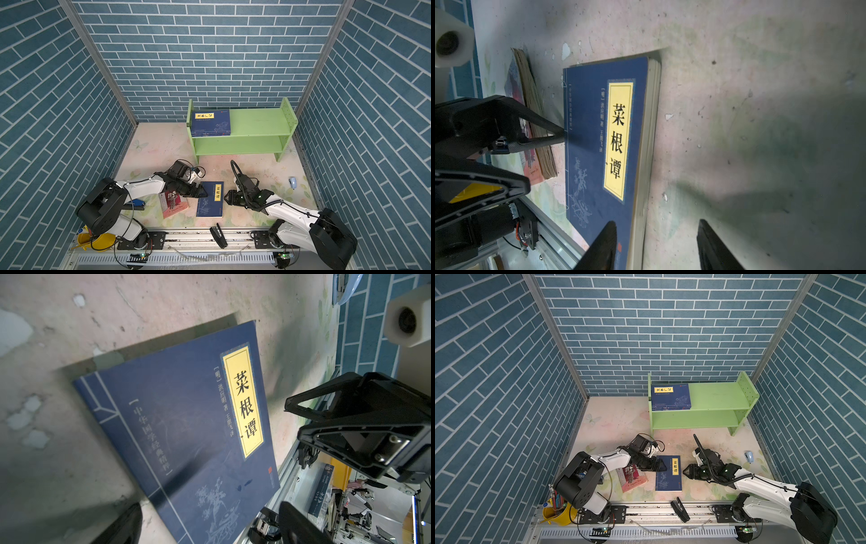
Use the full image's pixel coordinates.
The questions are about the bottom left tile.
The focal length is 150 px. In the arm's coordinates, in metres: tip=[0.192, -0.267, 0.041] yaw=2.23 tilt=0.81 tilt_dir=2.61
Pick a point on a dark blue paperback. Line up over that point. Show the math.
Dark blue paperback: pixel (186, 437)
Spot straight below the gripper: (191, 496)
Gap right in the picture ≈ -0.001 m
Gap up in the picture ≈ 0.039 m
Picture right, in the arm's axes = (cos(yaw), sin(yaw)) = (cos(2.23), sin(2.23)) = (-0.612, 0.790)
Picture up, in the arm's axes = (-sin(yaw), cos(yaw)) = (-0.790, -0.612)
Move = gap right × picture right + gap up × picture up = -0.001 × (-0.612, 0.790) + 0.039 × (-0.790, -0.612) = (-0.030, -0.025) m
Target = tip + move = (0.192, -0.267) + (-0.030, -0.025) = (0.162, -0.292) m
Distance to move = √((-0.030)² + (-0.025)²) = 0.039 m
Already lined up (within 0.02 m)? 0.039 ≥ 0.02, so no
